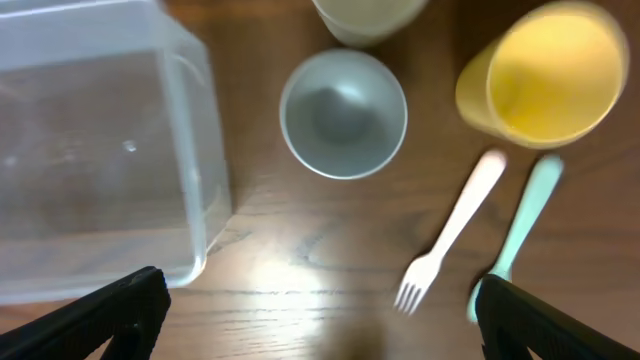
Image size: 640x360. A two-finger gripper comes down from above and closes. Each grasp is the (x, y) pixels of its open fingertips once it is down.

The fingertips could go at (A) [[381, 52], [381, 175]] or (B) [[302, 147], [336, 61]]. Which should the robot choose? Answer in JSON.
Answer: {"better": "A", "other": "too_narrow"}

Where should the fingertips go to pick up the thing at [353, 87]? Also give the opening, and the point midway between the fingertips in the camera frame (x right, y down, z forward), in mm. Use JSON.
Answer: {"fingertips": [[348, 48], [356, 180]], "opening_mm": 89, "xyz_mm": [24, -43, 222]}

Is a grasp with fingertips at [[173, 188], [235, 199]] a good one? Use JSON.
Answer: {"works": true}

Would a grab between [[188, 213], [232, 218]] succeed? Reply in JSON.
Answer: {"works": true}

